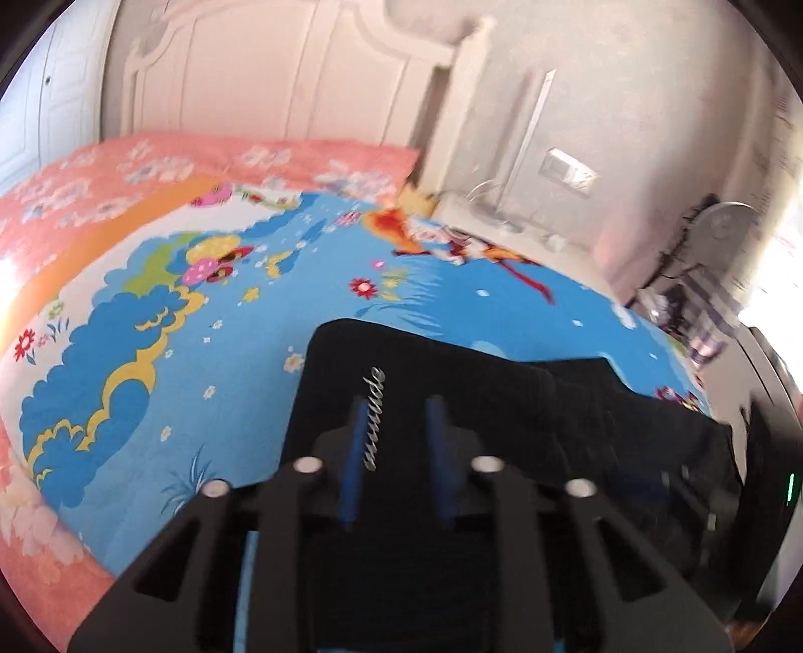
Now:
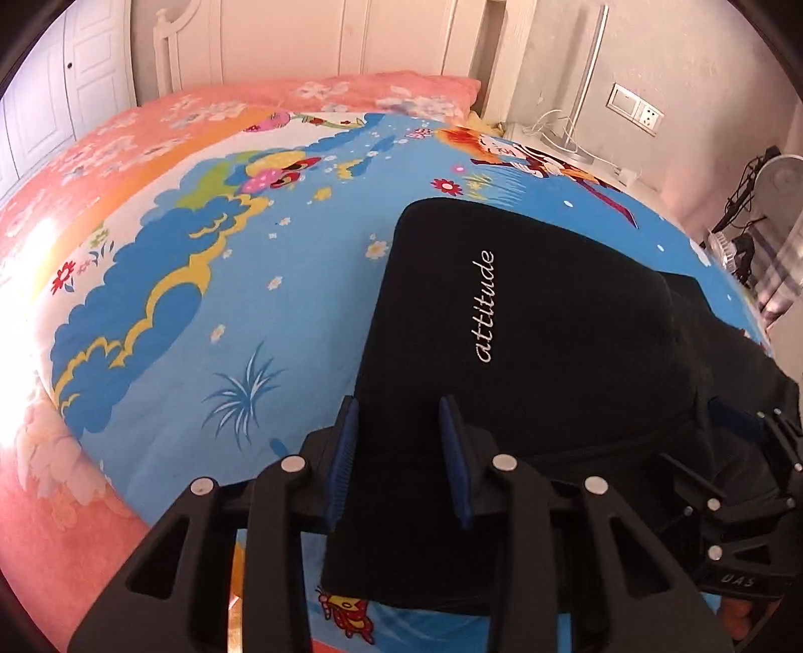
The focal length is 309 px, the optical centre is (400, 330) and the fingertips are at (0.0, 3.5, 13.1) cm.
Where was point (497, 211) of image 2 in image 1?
[389, 332]
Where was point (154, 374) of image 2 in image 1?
[117, 464]
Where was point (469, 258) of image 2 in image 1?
[361, 376]
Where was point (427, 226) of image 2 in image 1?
[330, 349]
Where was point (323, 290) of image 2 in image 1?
[248, 401]
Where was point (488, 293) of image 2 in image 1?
[375, 410]
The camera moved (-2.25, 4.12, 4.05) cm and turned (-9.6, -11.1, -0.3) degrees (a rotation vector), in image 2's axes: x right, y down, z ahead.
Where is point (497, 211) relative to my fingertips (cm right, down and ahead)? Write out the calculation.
In image 1: (389, 332)
Lens distortion: too large to triangulate
Depth by eye ~ 17.9 cm
Right of the camera ~ 6.1 cm
Down from the camera ~ -7.6 cm
From the fingertips = (right, down, depth) - fingertips = (6.1, -7.6, 17.9) - (0.0, 3.5, 13.1) = (6.1, -11.1, 4.8) cm
Between the fingers? no
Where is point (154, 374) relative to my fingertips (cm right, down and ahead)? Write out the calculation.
In image 1: (117, 464)
Lens distortion: too large to triangulate
Depth by eye ~ 14.3 cm
Right of the camera ~ -15.1 cm
Down from the camera ~ 2.7 cm
From the fingertips = (right, down, depth) - fingertips = (-15.1, 2.7, 14.3) - (0.0, 3.5, 13.1) = (-15.1, -0.8, 1.2) cm
Between the fingers? no
